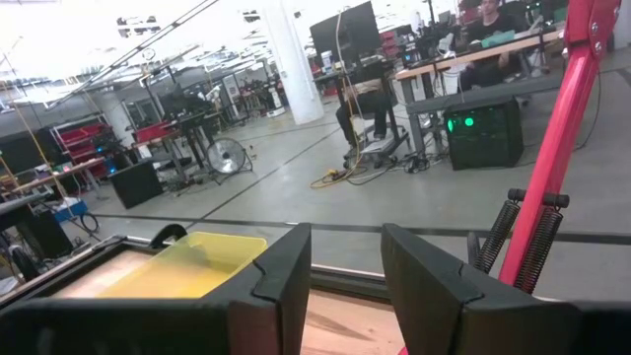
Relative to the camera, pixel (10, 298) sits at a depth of 62.4 cm.
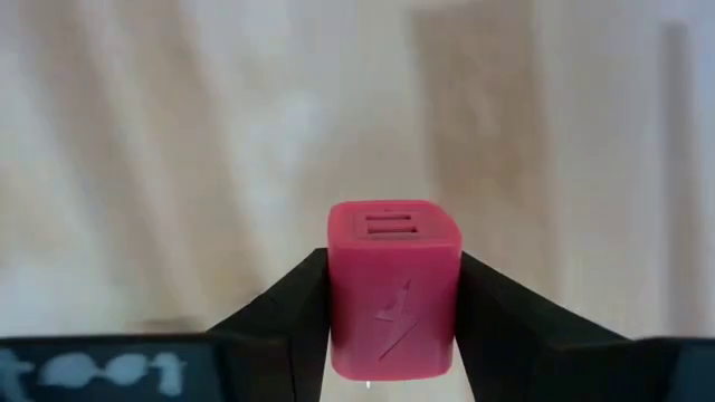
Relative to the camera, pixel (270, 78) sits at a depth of 14.9 cm.
